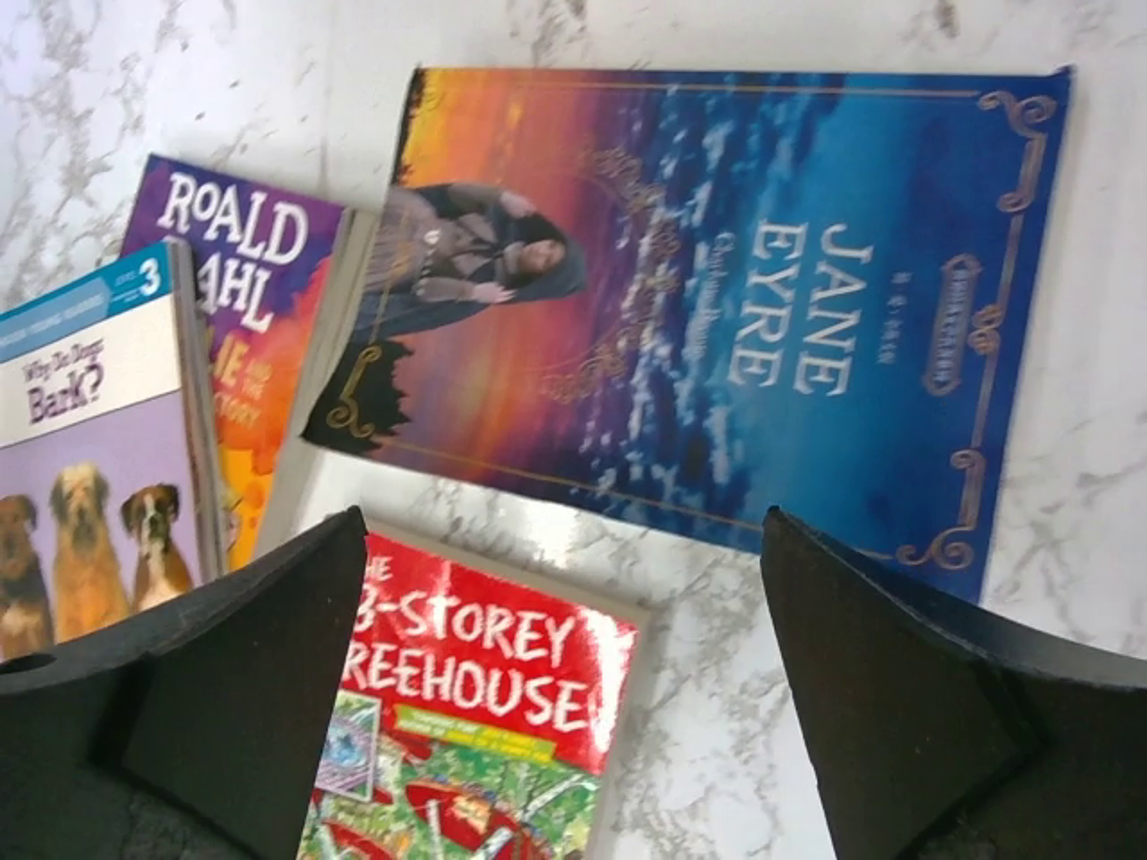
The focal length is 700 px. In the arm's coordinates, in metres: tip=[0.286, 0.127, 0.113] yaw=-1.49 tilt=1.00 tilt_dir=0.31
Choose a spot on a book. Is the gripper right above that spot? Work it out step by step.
Book: at (683, 303)
Spot straight below the gripper: (633, 520)
Error right in the picture ≈ 0.015 m
Error up in the picture ≈ 0.066 m
Picture right, in the arm's axes = (cos(yaw), sin(yaw)) = (cos(-1.49), sin(-1.49)) = (0.081, -0.997)
Picture up, in the arm's axes = (-sin(yaw), cos(yaw)) = (0.997, 0.081)
Move = error right × picture right + error up × picture up = 0.015 × (0.081, -0.997) + 0.066 × (0.997, 0.081) = (0.067, -0.010) m
New position = tip + move = (0.286, 0.127) + (0.067, -0.010) = (0.353, 0.117) m
Length of the move = √(0.067² + (-0.010)²) = 0.068 m
Lined up (within 0.02 m)? 0.068 ≥ 0.02, so no
